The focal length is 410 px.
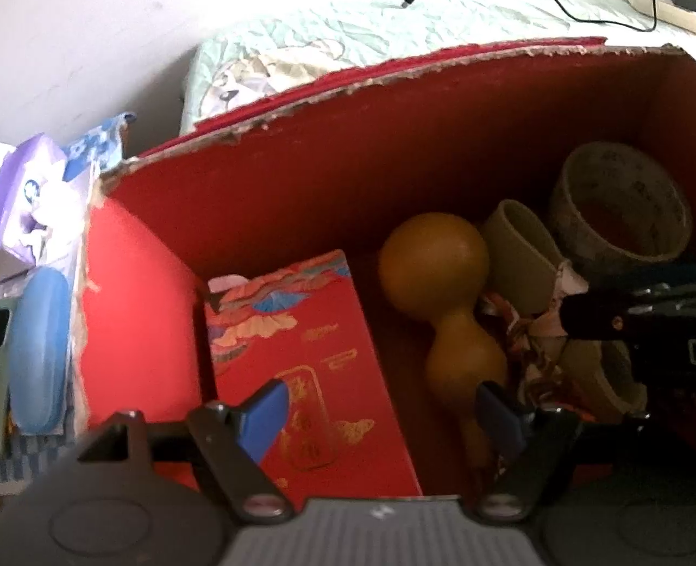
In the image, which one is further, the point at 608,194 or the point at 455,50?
the point at 608,194

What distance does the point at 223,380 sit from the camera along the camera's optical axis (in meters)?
0.188

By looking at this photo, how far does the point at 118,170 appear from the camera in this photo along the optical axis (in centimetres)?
14.4

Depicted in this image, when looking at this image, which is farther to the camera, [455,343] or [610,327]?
[455,343]

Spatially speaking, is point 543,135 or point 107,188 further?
point 543,135

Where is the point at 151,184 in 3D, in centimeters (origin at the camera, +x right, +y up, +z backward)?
(-8.4, 4.2, -15.5)

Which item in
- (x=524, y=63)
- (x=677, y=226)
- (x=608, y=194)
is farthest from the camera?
(x=608, y=194)

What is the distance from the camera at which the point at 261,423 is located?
11.3cm

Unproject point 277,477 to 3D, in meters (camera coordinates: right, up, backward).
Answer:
(-0.033, -0.085, -0.164)

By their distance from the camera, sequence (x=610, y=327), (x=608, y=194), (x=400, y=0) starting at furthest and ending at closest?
(x=400, y=0) > (x=608, y=194) > (x=610, y=327)

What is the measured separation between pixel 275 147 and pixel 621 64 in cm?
16.6

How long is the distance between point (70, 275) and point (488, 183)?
0.357 metres

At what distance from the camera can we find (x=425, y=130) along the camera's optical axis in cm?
16.7

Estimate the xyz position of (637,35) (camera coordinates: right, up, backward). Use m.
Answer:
(0.330, 0.299, -0.318)

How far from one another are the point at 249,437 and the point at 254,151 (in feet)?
0.359

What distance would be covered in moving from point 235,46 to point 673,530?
51.6 centimetres

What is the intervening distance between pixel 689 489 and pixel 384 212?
192mm

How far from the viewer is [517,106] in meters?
0.162

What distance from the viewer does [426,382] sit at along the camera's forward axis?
205mm

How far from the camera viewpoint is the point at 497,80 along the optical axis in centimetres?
14.7

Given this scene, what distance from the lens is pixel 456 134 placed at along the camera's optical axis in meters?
0.173

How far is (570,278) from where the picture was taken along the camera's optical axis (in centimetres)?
17.4

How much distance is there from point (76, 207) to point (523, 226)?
40.8 centimetres
